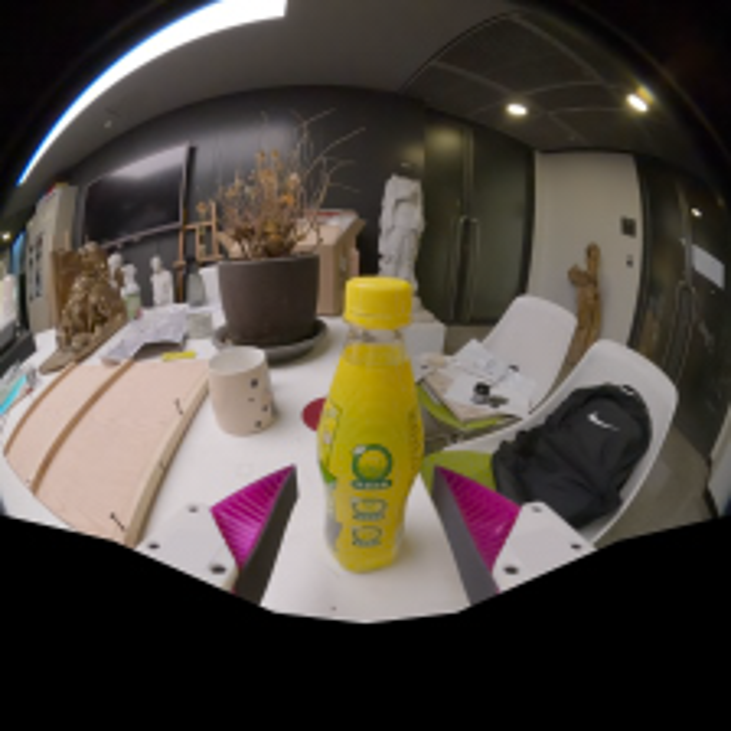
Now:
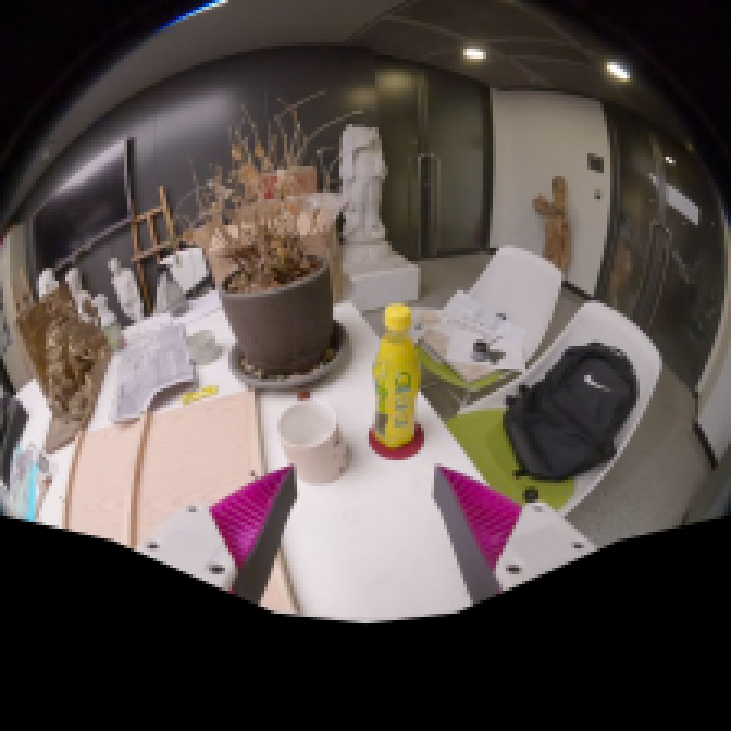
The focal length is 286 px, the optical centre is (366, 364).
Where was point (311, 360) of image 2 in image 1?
[282, 340]
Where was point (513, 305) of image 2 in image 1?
[526, 356]
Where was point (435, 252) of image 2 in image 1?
[468, 319]
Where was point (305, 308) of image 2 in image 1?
[282, 283]
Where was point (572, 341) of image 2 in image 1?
[580, 382]
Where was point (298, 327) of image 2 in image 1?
[273, 301]
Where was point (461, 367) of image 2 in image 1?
[458, 406]
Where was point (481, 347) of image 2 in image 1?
[482, 389]
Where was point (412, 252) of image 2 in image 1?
[445, 315]
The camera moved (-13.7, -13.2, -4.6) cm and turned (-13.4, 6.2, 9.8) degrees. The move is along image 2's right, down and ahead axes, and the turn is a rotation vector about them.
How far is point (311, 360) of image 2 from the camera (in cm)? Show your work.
Match in image 1: (282, 340)
Lens distortion: small
Without the rotation = (282, 340) rotated by (13.4, -6.2, -9.8) degrees = (233, 287)
Disparity in x = 233 - 311 = -78 px
Pixels from centre = 233 - 366 = -133 px
Depth = (focal length * move right - pixels from centre * move ahead) / disparity = (286 * (-13.7) - (-133) * (-4.6)) / (-78) = (-3918.2 - 611.8) / (-78) = -4530 / (-78) = 58.1 cm
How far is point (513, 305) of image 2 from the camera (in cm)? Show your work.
Match in image 1: (526, 356)
Lens distortion: too large to triangulate
Estimated depth: about 114.8 cm
